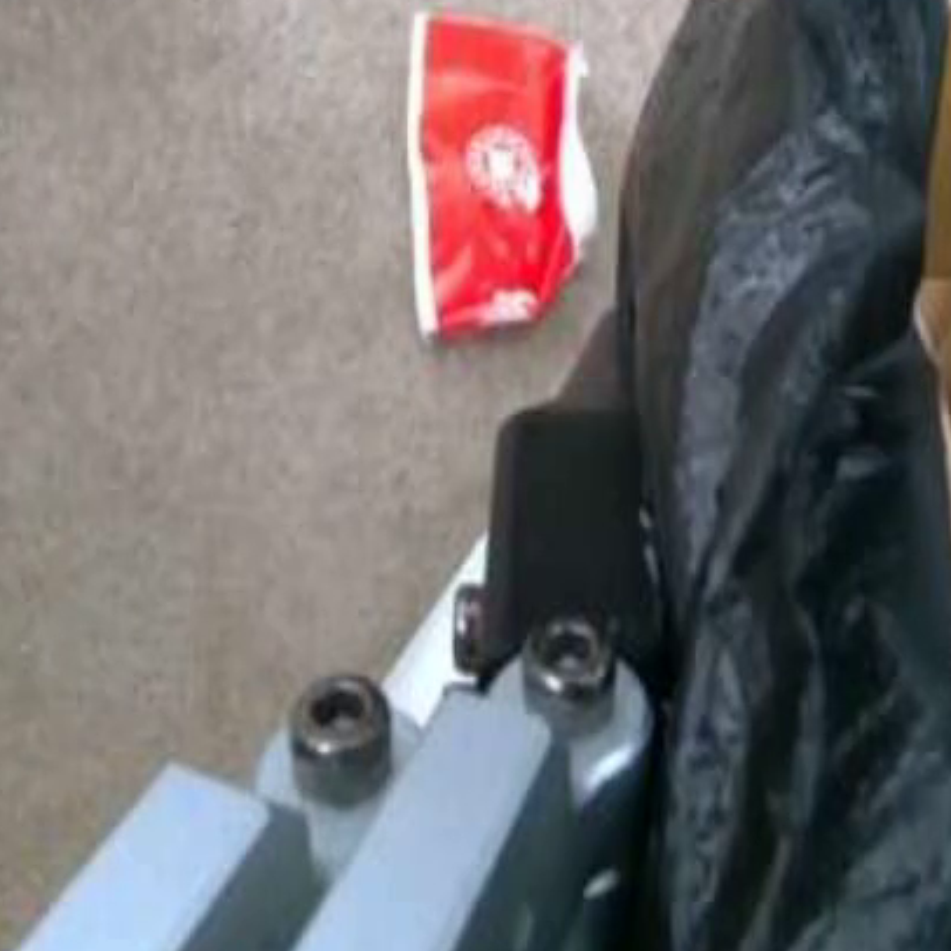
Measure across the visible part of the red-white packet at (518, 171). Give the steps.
Physical span ≈ 9.5 cm
Edge pixels: (412, 176), (589, 169)
Apparent span = √((589 − 412)² + (176 − 169)²) = 177 px
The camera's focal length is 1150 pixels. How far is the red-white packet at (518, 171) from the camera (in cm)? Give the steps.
Distance = focal length × physical span / apparent span = 1150 × 9.5 / 177 = 61.7 cm
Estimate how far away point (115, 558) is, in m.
0.472
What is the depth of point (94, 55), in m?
0.575
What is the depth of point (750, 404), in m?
0.091
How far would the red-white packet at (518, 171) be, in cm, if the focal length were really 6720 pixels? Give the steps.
Distance = focal length × physical span / apparent span = 6720 × 9.5 / 177 = 360.7 cm
